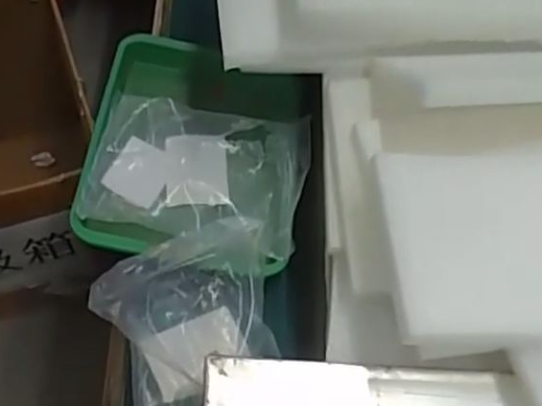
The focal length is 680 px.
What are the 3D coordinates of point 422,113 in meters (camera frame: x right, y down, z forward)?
(0.103, -0.061, 0.486)

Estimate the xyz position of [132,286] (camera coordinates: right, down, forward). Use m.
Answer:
(-0.102, 0.062, 0.485)

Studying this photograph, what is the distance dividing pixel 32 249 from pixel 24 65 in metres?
0.415

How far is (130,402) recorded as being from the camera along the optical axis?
0.453 meters

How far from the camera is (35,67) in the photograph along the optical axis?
1.275 metres

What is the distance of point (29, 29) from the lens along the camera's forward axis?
48.04 inches

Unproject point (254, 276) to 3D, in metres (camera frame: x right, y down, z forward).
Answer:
(-0.013, 0.055, 0.500)

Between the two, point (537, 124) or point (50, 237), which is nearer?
point (537, 124)

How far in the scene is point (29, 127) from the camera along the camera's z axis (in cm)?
135.4

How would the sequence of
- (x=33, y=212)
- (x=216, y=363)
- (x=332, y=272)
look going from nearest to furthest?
1. (x=216, y=363)
2. (x=332, y=272)
3. (x=33, y=212)

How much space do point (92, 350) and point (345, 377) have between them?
0.998 m

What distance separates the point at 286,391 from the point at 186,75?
349mm

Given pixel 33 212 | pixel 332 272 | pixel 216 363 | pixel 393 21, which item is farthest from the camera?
pixel 33 212

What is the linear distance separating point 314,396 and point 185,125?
0.944 feet

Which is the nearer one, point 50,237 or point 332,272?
point 332,272

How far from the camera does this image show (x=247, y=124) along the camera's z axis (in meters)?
0.573

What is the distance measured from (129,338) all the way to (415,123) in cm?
25.2

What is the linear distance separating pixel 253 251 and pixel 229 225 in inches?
1.07

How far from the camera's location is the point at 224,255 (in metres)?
0.496

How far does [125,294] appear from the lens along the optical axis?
48.6 cm

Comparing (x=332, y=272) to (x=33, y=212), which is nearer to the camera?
(x=332, y=272)

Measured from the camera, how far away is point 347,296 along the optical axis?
0.438 metres

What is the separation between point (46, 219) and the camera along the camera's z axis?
3.183ft
